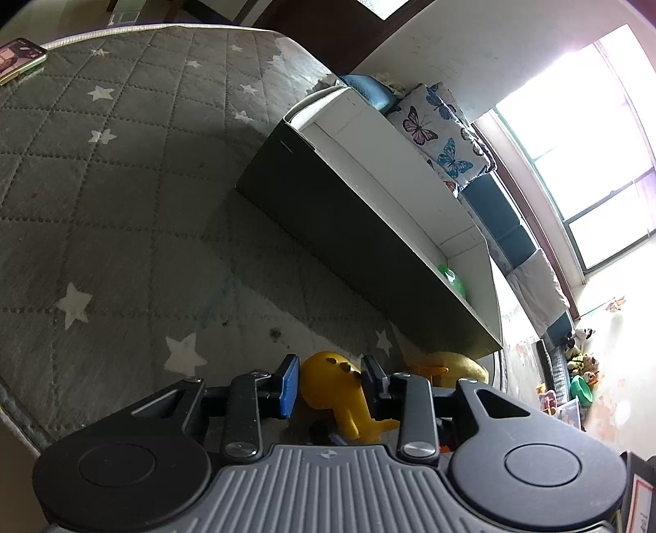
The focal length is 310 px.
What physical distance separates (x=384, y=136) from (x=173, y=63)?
27.4cm

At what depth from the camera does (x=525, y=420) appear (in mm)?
61

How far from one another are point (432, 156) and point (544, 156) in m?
1.468

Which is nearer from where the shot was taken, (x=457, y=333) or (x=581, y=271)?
(x=457, y=333)

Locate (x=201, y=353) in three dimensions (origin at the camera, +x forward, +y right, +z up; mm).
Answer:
(168, -77, -39)

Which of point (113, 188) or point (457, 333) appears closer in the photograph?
point (113, 188)

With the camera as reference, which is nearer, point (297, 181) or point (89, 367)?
point (89, 367)

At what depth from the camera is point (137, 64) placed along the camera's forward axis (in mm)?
214

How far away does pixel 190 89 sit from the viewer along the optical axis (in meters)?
0.254

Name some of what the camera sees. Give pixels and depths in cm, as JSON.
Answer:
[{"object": "grey quilted star-print mat", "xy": [122, 197], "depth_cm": 16.8}]

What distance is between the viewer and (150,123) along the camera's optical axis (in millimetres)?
205

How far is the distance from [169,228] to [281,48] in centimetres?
51.7

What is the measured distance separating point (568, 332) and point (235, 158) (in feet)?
8.828

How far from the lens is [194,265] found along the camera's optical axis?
18.9cm

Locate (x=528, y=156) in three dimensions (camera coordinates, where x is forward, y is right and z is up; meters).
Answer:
(2.030, 1.683, 1.112)

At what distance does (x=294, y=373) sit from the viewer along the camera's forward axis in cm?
12.9

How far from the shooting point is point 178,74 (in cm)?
25.0

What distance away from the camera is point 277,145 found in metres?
0.181
